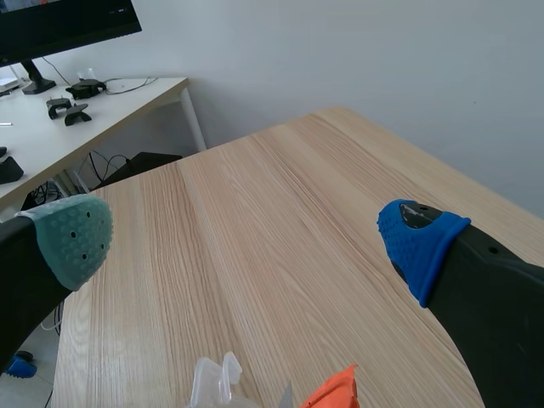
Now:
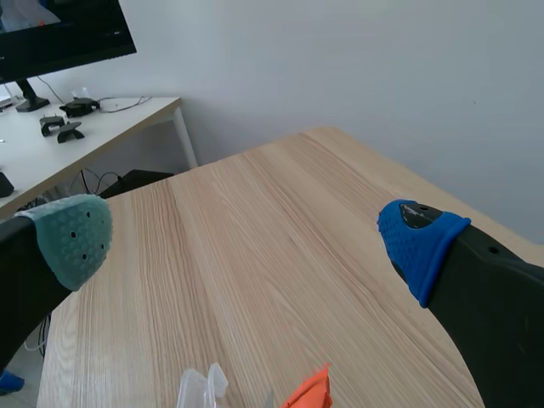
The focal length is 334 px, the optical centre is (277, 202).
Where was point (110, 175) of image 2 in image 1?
[118, 158]
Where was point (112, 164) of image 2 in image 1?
[120, 147]
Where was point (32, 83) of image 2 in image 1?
[38, 64]
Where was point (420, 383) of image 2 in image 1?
[438, 373]
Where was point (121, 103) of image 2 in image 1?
[127, 84]
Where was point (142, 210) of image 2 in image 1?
[151, 194]
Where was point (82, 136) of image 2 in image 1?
[90, 118]
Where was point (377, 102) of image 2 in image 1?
[391, 80]
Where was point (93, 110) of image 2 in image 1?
[99, 91]
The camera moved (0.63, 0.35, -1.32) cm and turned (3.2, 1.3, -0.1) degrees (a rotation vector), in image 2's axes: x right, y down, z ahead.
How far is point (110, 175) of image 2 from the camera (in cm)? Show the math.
Same point in image 1: (118, 158)
Lens distortion: small
With the camera's turn undone = (118, 158) rotated by (-3.2, -1.3, 0.1) degrees = (110, 176)
Parallax in y = 176 − 175 = 1 px, too small to triangulate
Depth ≈ 150.1 cm
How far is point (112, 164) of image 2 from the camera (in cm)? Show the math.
Same point in image 1: (120, 147)
Lens distortion: small
With the camera's turn undone = (120, 147) rotated by (-3.2, -1.3, 0.1) degrees = (112, 165)
Parallax in y = 165 − 164 = 1 px, too small to triangulate
Depth ≈ 147.9 cm
